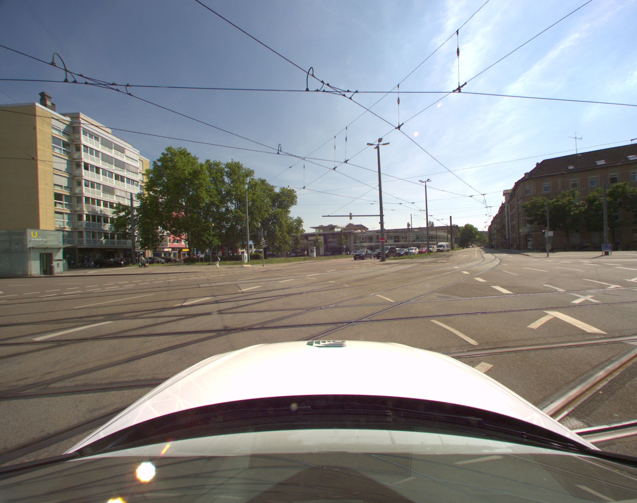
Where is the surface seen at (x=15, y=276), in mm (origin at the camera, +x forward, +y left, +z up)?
(21193, 27322, -2314)

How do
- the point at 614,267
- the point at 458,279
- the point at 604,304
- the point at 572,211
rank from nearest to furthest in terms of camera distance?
the point at 604,304 < the point at 458,279 < the point at 614,267 < the point at 572,211

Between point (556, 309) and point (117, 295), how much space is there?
48.8ft

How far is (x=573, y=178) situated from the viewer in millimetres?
47643

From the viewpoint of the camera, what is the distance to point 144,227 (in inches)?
1420

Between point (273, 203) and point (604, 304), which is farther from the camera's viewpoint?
point (273, 203)

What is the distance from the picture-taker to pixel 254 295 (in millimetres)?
8863

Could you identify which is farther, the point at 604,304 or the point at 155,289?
the point at 155,289

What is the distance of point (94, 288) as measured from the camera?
489 inches

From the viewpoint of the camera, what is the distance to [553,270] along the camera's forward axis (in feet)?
41.8

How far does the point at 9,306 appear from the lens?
8599 mm

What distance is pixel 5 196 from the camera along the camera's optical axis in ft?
108

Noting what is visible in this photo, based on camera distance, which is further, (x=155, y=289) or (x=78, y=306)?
(x=155, y=289)

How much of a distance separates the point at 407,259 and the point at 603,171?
48.5 metres

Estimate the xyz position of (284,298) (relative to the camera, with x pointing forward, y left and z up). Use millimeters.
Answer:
(8099, 1304, -1627)

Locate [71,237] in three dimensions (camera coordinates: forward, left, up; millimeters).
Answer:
(36973, 38976, 1954)

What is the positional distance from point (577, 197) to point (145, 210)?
79.8 metres

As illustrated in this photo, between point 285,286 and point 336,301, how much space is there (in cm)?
430

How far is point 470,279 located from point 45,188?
5202 centimetres

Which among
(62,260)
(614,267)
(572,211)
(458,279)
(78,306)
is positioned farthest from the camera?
(572,211)

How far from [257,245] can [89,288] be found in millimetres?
51326

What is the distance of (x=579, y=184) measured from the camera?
155 ft

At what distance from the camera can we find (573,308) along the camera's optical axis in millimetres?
5583
